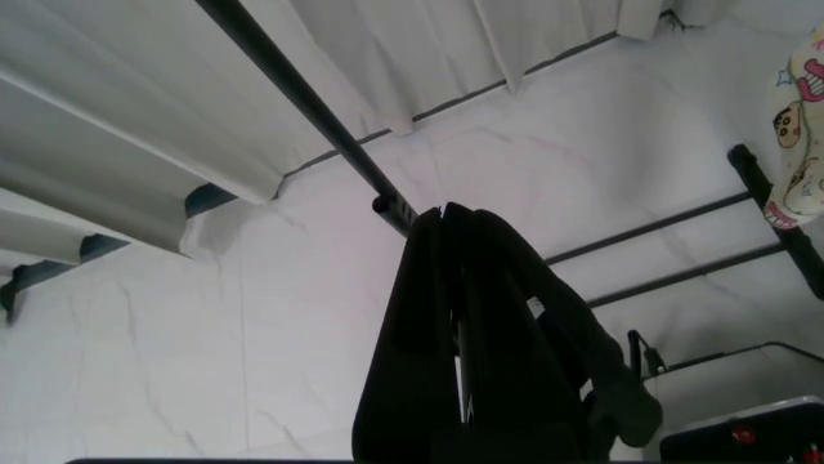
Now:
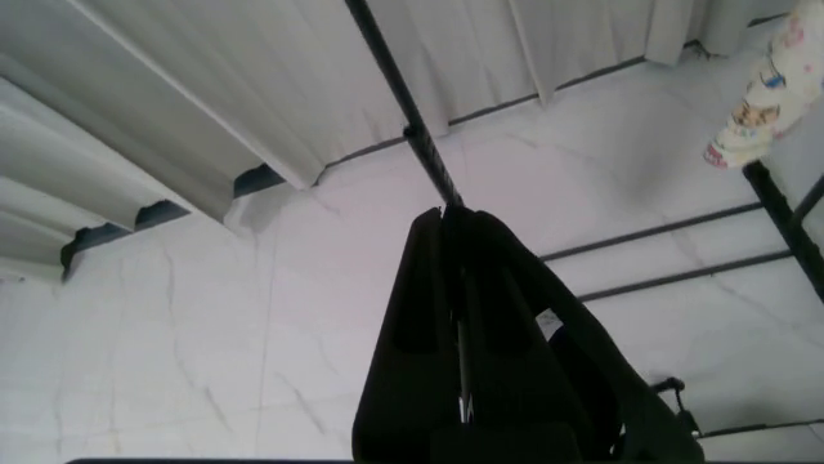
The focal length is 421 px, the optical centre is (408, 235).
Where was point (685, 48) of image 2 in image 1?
[660, 20]
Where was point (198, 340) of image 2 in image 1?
[171, 381]
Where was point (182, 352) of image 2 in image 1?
[154, 395]
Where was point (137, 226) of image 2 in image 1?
[82, 257]
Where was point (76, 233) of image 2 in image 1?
[13, 272]
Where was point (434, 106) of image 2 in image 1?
[395, 103]
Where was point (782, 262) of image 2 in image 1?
[774, 257]
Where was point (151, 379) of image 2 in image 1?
[125, 427]
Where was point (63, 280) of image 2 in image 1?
[9, 322]
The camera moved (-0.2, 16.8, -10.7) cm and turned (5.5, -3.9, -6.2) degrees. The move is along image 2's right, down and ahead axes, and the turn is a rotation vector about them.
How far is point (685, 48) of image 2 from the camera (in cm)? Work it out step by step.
Match in image 1: (660, 20)
Lens distortion: small
Corrected for the turn = (660, 20) rotated by (-5.5, 3.9, 6.2) degrees = (709, 90)
Shift in y = 90 - 48 = 42 px
Pixels from centre = 90 - 235 = -145 px
Depth = (focal length * move down - pixels from centre * move ahead) / shift = (421 * 16.8 - (-145) * (-10.7)) / 42 = (7072.8 - 1551.5) / 42 = 5521.3 / 42 = 131.5 cm
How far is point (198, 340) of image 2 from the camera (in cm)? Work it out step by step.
Match in image 1: (171, 381)
Lens distortion: small
Corrected for the turn = (171, 381) rotated by (-5.5, 3.9, 6.2) degrees = (184, 396)
Shift in y = 396 - 340 = 56 px
Pixels from centre = 396 - 235 = 161 px
Depth = (focal length * move down - pixels from centre * move ahead) / shift = (421 * 16.8 - 161 * (-10.7)) / 56 = (7072.8 - (-1722.7)) / 56 = 8795.5 / 56 = 157.1 cm
